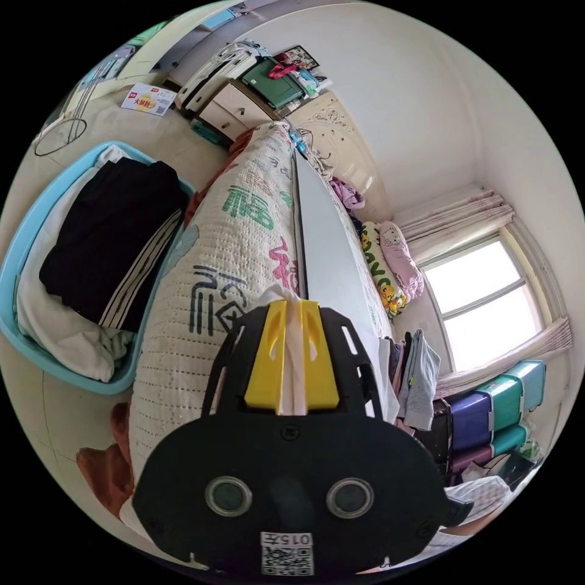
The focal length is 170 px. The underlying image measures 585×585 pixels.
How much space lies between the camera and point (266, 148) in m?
0.528

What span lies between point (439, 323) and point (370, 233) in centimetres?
134.8

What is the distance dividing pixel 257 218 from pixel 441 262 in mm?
2739

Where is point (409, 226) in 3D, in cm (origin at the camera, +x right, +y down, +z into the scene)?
(167.6, -103.0, 202.8)

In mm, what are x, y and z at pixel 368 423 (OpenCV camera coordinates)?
(26, 44, 46)

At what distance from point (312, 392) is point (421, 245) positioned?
2587 millimetres

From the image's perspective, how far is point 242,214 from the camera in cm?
25.9

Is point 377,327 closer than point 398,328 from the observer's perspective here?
Yes

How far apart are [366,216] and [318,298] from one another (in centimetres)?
252.6

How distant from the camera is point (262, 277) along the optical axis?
0.232 m

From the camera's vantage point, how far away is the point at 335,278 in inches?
18.12

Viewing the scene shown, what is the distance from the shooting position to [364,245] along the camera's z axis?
1.732 meters

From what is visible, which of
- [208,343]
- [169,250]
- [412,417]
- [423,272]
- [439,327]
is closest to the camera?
[208,343]

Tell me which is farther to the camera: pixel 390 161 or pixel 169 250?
pixel 390 161

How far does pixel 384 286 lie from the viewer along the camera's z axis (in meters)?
1.483

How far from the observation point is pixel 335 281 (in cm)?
45.2

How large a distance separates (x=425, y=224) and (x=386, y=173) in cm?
89.9

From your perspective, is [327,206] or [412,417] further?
[327,206]

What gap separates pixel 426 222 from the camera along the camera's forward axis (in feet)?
6.128

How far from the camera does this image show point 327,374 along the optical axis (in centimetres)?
7.1

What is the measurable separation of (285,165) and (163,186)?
1.618 feet

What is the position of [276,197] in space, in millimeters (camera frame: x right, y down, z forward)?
(-46, -259, 398)

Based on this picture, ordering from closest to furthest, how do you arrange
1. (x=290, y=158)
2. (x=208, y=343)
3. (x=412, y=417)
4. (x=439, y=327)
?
(x=208, y=343) < (x=412, y=417) < (x=290, y=158) < (x=439, y=327)
